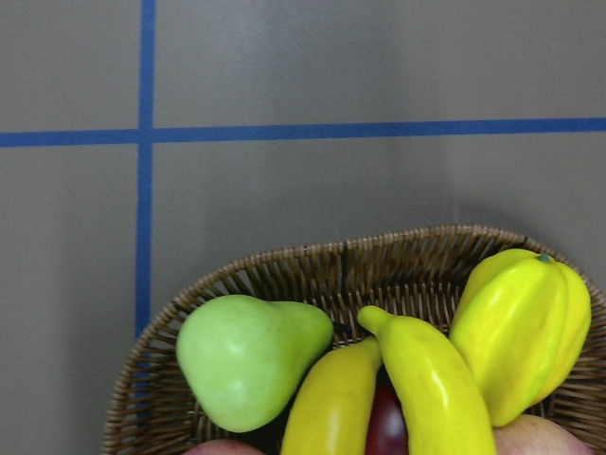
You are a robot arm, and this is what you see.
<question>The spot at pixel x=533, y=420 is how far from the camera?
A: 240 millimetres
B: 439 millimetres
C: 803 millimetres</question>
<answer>A</answer>
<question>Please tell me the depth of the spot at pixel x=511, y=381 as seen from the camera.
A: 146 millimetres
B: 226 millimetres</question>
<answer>B</answer>
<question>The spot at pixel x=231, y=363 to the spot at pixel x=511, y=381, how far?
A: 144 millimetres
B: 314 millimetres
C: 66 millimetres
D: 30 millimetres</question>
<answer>A</answer>
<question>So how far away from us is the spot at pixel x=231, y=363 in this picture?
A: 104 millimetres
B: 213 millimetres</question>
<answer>B</answer>
